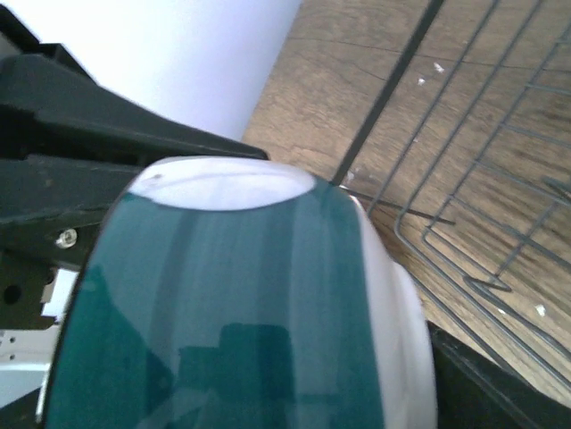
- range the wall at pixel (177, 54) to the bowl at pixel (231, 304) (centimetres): 68.9
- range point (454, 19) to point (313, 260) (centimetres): 36.9
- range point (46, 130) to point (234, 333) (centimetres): 8.7
